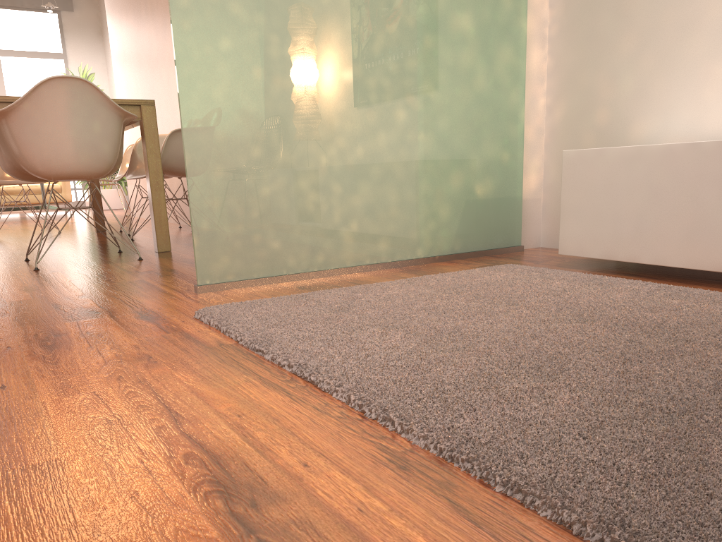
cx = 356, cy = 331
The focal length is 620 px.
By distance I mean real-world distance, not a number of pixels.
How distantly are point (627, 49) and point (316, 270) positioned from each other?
5.11ft

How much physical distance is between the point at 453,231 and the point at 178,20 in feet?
4.46

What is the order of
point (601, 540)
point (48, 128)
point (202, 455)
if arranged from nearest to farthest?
point (601, 540)
point (202, 455)
point (48, 128)

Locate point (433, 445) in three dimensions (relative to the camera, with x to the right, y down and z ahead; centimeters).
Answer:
(11, 16, 88)

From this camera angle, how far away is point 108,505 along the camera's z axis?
0.77m

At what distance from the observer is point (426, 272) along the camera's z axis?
2439mm

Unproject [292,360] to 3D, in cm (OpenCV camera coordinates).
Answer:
(-13, 6, 127)

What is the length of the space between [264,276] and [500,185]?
3.96 feet

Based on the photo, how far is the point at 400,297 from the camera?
1.86 metres

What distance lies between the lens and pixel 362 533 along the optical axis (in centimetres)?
68

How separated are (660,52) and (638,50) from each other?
100mm

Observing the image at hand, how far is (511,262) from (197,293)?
1305mm

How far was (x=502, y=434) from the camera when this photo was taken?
34.5 inches

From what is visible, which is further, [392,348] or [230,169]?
[230,169]

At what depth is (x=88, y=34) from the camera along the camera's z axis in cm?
1034

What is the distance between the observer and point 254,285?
2.28 meters

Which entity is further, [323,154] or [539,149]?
[539,149]

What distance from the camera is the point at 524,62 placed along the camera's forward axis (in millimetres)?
2756

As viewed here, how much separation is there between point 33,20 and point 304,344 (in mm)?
11071

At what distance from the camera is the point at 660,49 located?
7.94ft

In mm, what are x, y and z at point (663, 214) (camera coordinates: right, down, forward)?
(1004, -381, 2037)

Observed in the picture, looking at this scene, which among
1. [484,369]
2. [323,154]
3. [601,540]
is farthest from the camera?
[323,154]

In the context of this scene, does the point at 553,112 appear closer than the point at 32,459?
No
